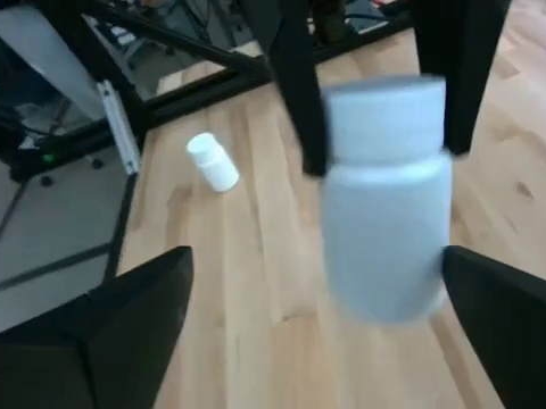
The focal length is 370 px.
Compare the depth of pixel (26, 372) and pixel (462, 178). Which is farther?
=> pixel (462, 178)
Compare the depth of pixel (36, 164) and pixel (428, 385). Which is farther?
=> pixel (36, 164)
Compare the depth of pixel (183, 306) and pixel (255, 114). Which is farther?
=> pixel (255, 114)
